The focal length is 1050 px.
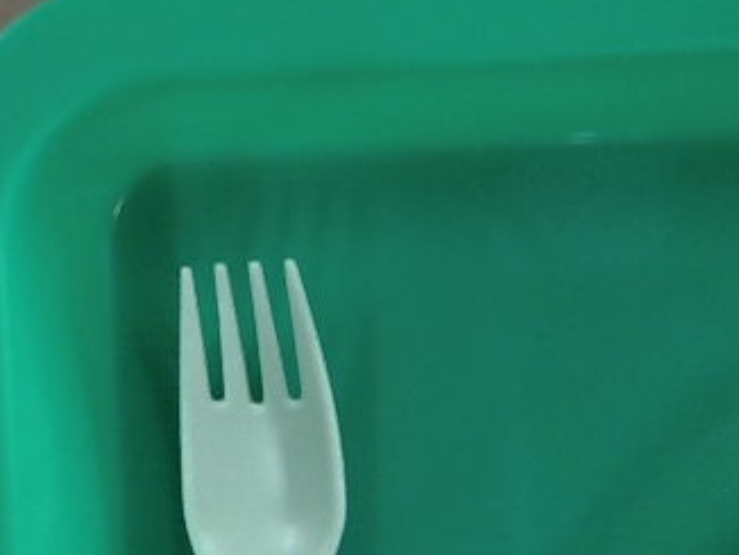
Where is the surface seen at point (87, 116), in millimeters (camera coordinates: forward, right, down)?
(138, -38, -22)

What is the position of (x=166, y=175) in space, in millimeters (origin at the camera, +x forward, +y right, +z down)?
(164, -32, -16)

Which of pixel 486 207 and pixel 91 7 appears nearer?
pixel 91 7

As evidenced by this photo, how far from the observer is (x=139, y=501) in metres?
0.168

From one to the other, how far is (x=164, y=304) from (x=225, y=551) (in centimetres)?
4.0

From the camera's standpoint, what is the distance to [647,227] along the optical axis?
175mm

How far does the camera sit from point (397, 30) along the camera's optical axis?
138 millimetres

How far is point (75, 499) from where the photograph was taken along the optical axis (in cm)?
15.8

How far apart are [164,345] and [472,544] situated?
0.060 metres

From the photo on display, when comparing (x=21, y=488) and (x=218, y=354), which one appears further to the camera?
(x=218, y=354)

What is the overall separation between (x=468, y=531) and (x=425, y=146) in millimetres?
63

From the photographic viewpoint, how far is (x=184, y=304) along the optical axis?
0.542 feet

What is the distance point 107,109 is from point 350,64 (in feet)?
0.110

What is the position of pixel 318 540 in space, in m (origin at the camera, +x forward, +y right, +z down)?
(0.162, -0.008, 0.040)

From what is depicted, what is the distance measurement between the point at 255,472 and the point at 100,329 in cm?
3.3

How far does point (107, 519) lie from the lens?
0.164 meters

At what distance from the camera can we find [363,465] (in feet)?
0.565

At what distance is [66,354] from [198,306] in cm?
2.3

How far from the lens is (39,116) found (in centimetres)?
13.4

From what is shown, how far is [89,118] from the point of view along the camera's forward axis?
0.140 m

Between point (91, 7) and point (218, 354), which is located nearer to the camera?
point (91, 7)
